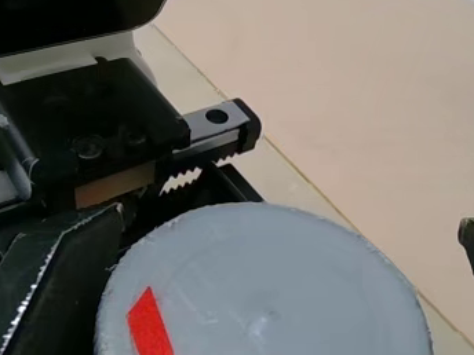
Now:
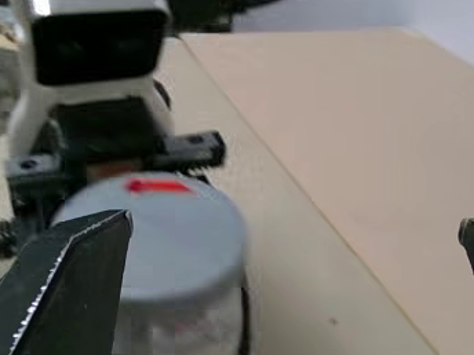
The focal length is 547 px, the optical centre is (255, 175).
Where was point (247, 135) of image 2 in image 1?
[192, 65]
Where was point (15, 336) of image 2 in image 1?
on the gripper
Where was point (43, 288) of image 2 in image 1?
on the gripper
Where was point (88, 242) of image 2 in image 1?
on the gripper
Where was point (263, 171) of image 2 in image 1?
hidden
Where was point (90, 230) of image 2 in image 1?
on the gripper
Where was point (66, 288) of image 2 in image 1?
on the gripper
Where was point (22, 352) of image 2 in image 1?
on the gripper
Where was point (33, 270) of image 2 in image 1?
on the gripper
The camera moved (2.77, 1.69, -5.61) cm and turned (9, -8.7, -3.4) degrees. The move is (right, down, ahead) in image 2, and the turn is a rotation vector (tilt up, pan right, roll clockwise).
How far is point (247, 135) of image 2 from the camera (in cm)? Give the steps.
Match in image 1: (192, 65)
Lens distortion: small
Corrected for the turn = (192, 65) rotated by (-9, 8.7, 3.4) degrees = (280, 152)
Shift in x = 280 - 247 = 33 px
Pixels from centre = 280 - 255 = 25 px
Depth = (focal length × move right - pixels from centre × move ahead) / shift = (547 × 2.77 - 25 × (-5.61)) / 33 = (1515.19 - (-140.25)) / 33 = 1655.44 / 33 = 50.2 cm
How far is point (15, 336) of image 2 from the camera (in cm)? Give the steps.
Match in image 1: it moves with the camera, so can't triangulate
Estimated depth ≈ 6.0 cm
